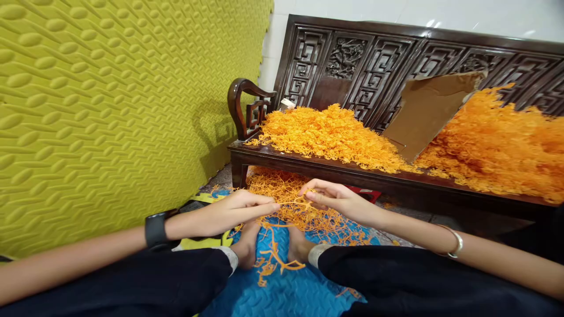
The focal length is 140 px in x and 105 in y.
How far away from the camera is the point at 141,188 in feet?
1.20

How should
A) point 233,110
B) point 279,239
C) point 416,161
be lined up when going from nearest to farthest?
point 233,110 < point 279,239 < point 416,161

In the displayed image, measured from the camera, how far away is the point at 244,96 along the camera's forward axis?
0.77 meters

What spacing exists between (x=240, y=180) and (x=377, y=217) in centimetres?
51.2

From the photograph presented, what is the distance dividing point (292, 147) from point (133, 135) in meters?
0.42

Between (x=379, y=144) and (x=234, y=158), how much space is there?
22.42 inches

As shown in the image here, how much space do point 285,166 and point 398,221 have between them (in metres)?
0.35

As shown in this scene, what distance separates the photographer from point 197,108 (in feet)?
1.59

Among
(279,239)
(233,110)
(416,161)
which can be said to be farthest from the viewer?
(416,161)

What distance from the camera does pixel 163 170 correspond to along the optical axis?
0.42 metres

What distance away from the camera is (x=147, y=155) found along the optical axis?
35.7 centimetres

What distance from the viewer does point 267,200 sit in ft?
0.59

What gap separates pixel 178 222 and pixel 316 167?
41.0 centimetres

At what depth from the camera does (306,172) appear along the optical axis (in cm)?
50.4

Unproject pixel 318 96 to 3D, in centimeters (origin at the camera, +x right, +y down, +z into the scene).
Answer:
(22.4, -45.2, 75.8)

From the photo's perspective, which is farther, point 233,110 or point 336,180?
point 336,180

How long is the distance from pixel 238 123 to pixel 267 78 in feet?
2.00

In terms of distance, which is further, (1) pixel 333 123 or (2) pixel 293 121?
(2) pixel 293 121

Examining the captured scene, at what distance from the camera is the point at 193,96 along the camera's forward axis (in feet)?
1.48

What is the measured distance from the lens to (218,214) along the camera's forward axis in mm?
151

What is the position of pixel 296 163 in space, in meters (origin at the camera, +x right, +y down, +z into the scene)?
(0.063, 0.020, 0.476)

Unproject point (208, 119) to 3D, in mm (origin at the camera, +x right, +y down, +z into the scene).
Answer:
(-280, -209, 561)

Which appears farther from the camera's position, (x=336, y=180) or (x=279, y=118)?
(x=279, y=118)
